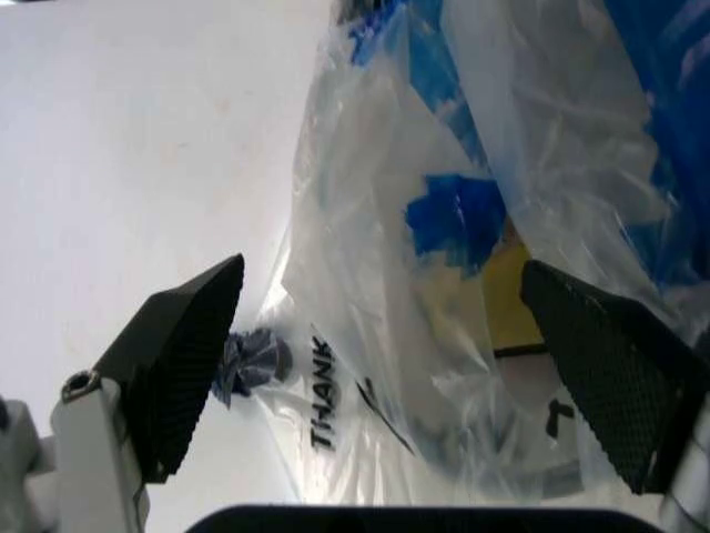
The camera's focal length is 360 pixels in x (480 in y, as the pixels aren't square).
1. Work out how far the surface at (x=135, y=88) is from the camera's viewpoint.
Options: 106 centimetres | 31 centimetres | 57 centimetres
57 centimetres
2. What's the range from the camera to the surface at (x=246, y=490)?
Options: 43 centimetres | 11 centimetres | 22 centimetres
43 centimetres
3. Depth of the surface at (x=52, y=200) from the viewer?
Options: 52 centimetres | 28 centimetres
52 centimetres
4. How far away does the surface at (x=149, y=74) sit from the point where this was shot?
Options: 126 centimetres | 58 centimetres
58 centimetres
